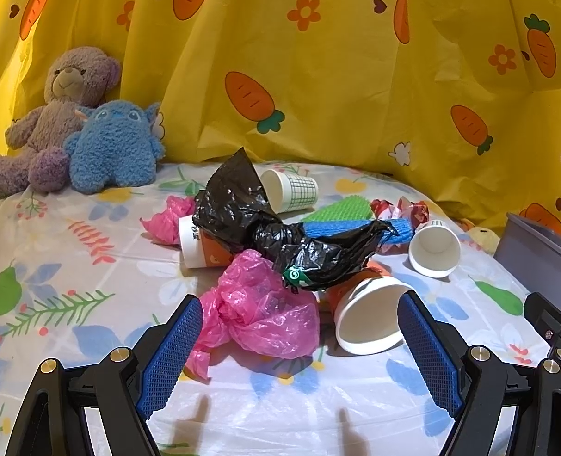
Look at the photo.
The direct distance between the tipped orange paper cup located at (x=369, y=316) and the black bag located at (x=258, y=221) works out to 12 cm.
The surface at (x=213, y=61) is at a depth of 43 cm.
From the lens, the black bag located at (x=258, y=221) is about 23 cm away.
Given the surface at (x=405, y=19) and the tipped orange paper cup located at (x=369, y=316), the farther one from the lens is the surface at (x=405, y=19).
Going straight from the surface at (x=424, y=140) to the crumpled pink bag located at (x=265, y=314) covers 60 cm.
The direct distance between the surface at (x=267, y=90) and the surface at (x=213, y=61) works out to 16 cm.
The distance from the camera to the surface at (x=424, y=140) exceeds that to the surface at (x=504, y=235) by 22 cm.
